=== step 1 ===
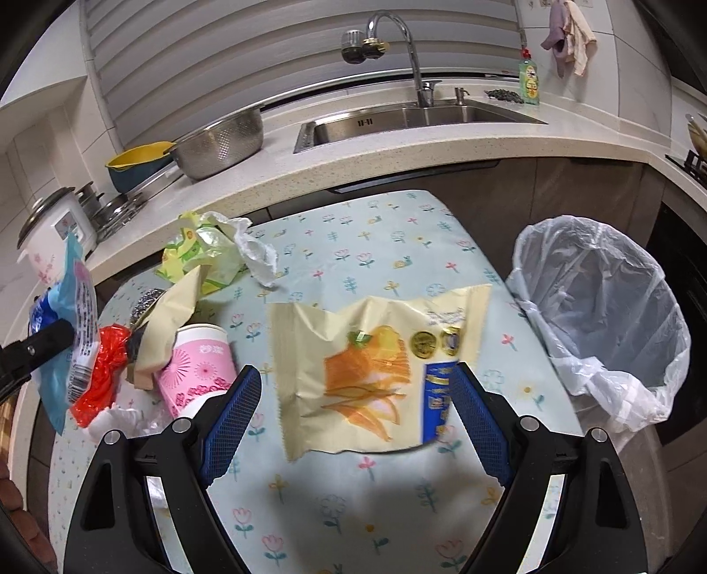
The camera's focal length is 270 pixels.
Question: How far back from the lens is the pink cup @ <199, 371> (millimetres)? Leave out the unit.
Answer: 176

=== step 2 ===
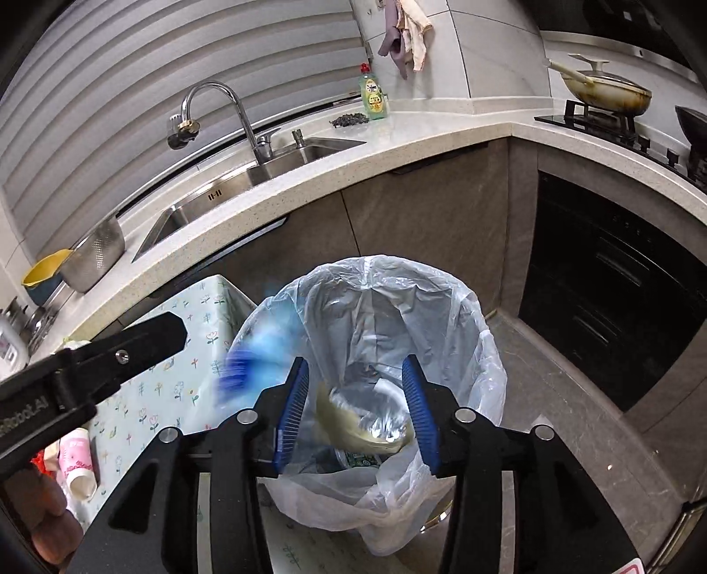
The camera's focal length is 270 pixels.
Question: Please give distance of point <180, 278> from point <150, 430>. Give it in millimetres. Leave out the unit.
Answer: 274

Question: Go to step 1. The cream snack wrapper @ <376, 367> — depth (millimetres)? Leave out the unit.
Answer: 147

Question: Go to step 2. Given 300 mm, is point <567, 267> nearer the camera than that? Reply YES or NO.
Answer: NO

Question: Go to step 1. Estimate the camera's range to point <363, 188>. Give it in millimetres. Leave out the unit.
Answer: 398

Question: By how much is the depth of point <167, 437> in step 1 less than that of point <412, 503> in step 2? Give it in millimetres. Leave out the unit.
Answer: 66

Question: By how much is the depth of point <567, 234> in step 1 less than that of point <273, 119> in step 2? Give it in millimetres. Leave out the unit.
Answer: 556

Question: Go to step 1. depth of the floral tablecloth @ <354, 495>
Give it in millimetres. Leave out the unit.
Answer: 136

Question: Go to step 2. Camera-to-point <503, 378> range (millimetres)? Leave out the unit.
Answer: 172

